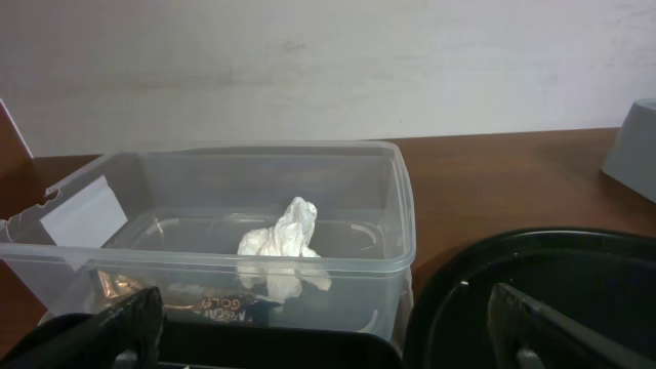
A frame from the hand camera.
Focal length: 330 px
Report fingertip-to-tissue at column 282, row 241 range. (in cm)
about 22.6 cm
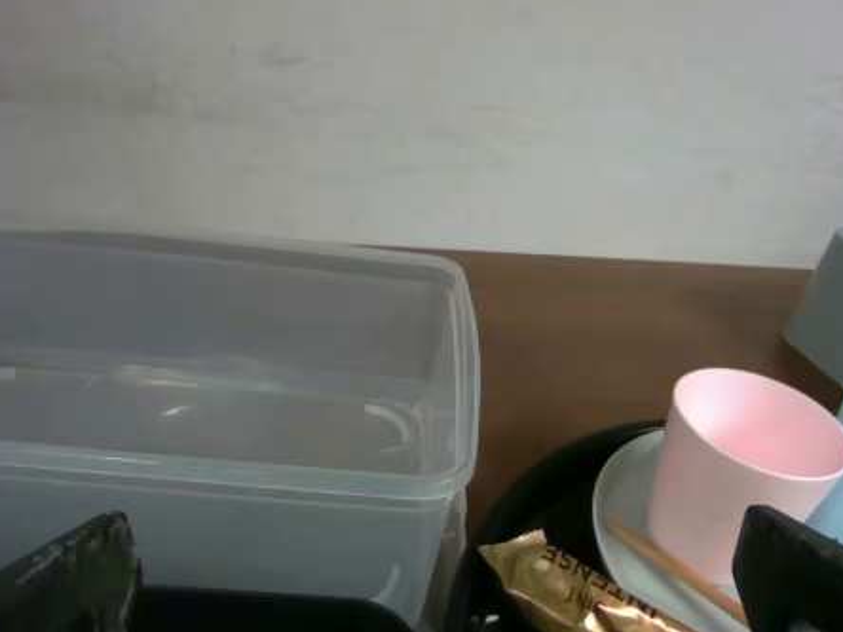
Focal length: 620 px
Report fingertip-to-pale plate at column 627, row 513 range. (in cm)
about 27.2 cm
